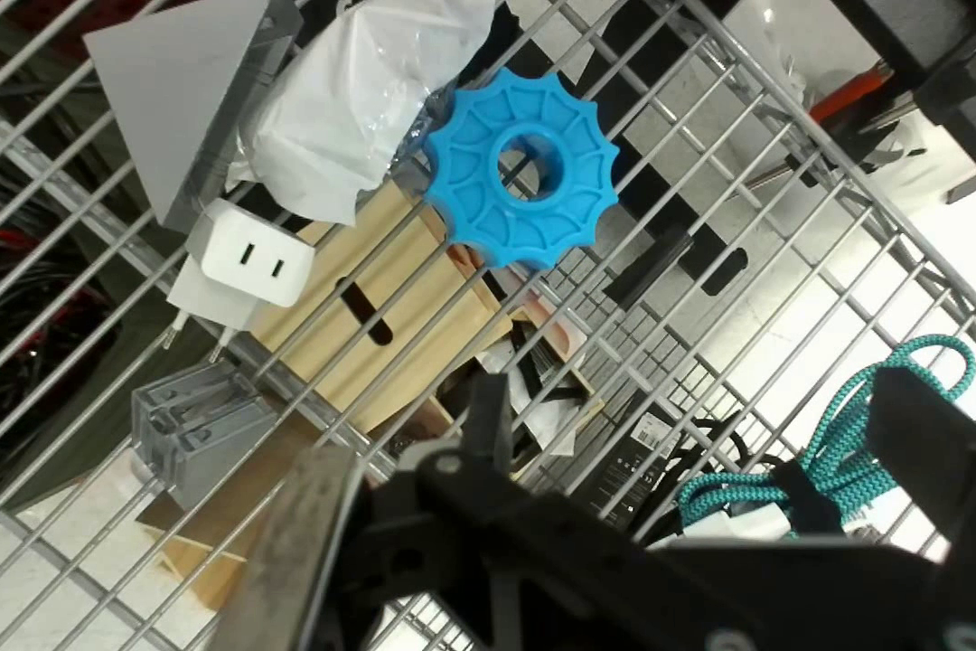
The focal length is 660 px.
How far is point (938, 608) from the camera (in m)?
0.074
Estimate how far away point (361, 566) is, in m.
0.093
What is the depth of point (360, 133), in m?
0.251
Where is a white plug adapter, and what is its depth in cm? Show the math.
Position in the image: (258, 257)
Edge pixels: (233, 288), (267, 221)
Apparent size = √((267 - 233)² + (288 - 221)²) = 75 px
Actual size ≈ 3.0 cm
Depth = focal length × actual size / apparent size = 660 × 3.0 / 75 = 26.4 cm
